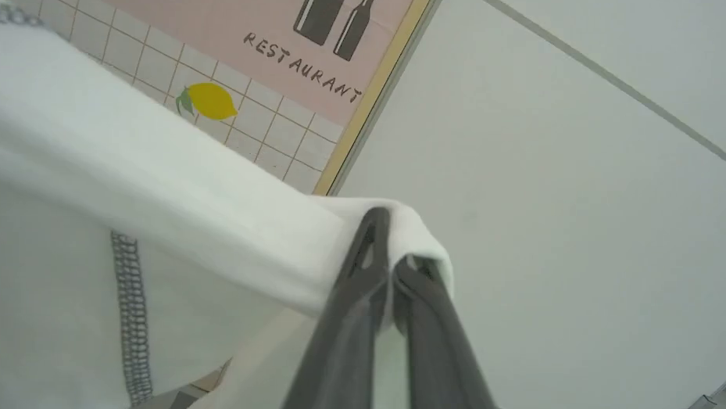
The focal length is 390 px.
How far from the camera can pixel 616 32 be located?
1.928ft

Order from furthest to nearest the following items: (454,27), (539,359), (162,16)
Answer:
(539,359), (454,27), (162,16)

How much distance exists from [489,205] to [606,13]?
0.38 meters

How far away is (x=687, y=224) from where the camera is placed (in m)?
0.75

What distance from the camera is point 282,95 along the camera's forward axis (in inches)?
21.00

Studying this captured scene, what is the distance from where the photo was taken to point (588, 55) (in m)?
0.61

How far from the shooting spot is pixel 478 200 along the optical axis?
747 millimetres

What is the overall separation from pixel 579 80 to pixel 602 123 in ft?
0.32

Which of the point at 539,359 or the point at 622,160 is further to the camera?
the point at 539,359

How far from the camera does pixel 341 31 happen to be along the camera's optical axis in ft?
1.65

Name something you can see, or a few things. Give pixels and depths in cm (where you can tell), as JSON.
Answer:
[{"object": "plain white wall", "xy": [618, 215], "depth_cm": 75.4}, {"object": "garment", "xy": [31, 231]}]

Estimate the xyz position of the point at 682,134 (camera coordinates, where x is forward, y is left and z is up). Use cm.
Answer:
(67.2, -58.9, 12.7)

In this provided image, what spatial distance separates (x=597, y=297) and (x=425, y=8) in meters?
0.72

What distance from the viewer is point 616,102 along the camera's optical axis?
65.4cm

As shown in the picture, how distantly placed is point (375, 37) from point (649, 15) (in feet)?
1.50

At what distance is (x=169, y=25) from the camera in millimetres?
500

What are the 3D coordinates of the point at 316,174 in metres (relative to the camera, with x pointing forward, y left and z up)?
(0.580, 0.070, 0.044)

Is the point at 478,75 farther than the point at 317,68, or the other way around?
the point at 478,75
